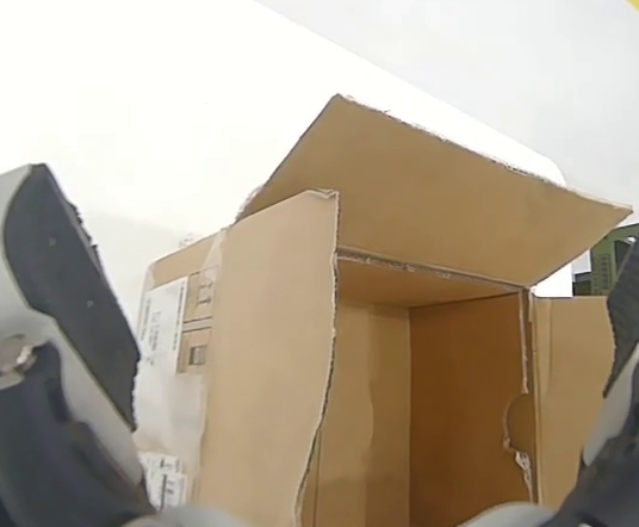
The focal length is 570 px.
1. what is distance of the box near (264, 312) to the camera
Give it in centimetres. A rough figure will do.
31 cm
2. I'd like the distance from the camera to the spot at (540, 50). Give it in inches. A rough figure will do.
82 in
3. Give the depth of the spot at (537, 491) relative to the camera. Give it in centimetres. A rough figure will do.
51 cm
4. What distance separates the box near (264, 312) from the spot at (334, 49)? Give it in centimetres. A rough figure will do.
44 cm
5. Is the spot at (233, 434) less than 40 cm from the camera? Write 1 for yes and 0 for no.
1
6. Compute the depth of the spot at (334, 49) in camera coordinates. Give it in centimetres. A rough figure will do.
65 cm
